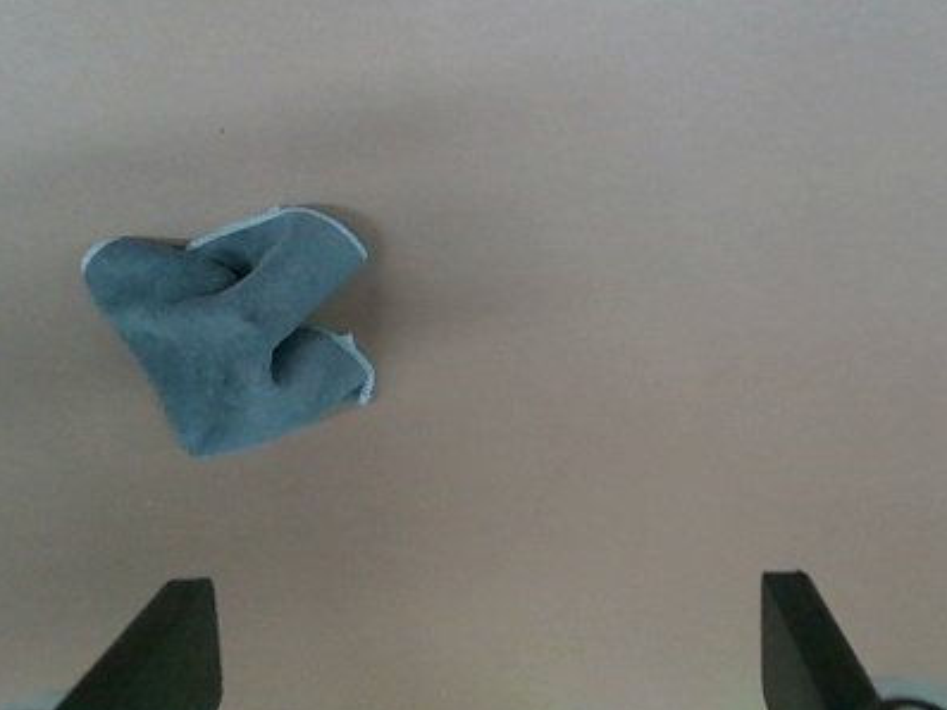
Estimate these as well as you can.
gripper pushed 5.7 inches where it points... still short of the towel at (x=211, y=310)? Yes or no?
yes
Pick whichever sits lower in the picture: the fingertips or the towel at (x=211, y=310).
the fingertips
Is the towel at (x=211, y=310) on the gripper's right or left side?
left
